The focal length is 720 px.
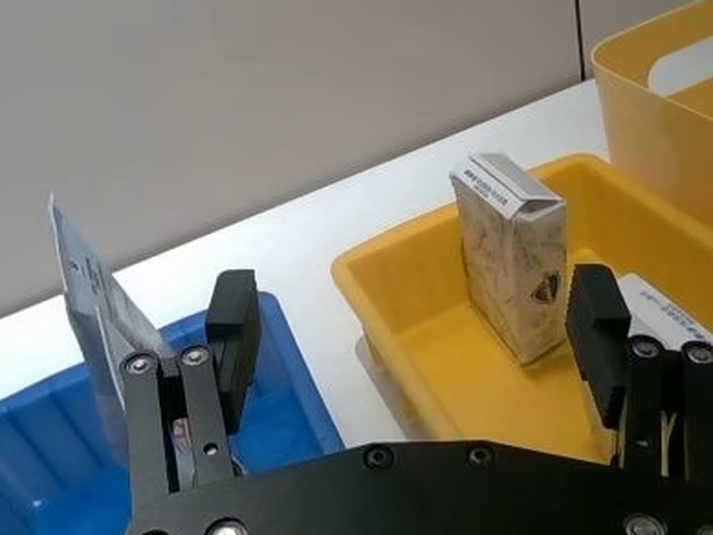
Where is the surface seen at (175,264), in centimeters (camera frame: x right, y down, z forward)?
(-14.3, -0.3, 57.8)

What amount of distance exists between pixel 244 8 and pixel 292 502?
47.8cm

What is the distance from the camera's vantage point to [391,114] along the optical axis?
0.638 metres

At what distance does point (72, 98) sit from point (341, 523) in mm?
475

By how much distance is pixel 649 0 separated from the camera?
0.676 m

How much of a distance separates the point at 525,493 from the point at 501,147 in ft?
1.775

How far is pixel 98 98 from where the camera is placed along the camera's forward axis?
1.718ft

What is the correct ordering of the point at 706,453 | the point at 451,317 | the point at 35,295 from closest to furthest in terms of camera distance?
1. the point at 706,453
2. the point at 451,317
3. the point at 35,295

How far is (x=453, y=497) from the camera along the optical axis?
4.76 inches

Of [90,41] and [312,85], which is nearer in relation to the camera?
[90,41]

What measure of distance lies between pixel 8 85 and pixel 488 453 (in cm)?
47.7

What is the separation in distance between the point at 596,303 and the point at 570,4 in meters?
0.566

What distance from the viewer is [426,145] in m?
0.671

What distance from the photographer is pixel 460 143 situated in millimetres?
657

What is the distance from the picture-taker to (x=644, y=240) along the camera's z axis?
42.1 centimetres

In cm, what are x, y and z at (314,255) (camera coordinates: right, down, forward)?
(-3.2, -1.0, 56.0)

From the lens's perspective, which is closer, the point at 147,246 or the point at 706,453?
the point at 706,453

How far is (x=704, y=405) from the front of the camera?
14.3 cm

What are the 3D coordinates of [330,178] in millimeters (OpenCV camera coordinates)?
(-23, -81, 647)

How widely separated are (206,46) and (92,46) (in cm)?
8.1

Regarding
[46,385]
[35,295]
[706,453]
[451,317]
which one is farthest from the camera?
[35,295]

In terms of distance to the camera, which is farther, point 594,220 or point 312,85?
point 312,85

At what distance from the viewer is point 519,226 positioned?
34.8 centimetres
